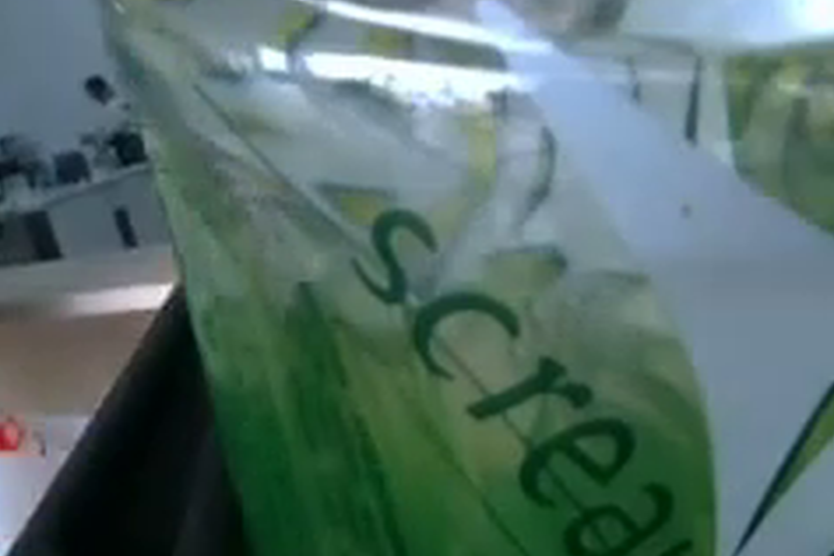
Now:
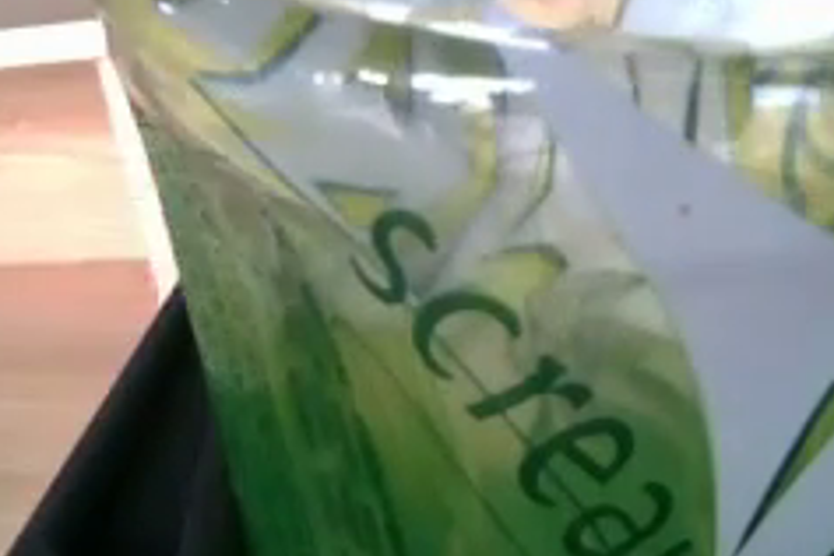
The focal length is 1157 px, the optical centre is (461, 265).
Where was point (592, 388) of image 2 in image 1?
moved
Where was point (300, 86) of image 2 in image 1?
moved
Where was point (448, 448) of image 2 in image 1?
moved
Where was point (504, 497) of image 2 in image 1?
moved
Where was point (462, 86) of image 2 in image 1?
moved
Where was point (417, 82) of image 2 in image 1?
moved
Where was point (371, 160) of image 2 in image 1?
moved
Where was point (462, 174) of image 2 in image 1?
moved
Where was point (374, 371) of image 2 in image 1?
moved
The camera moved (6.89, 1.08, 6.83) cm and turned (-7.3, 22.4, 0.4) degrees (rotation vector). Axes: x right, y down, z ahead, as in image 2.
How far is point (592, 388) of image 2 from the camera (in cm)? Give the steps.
Same point in image 1: it moved, so can't triangulate
Depth by eye ~ 6.8 cm
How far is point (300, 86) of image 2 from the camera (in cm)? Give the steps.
Same point in image 1: it moved, so can't triangulate
Depth by eye ~ 6.5 cm
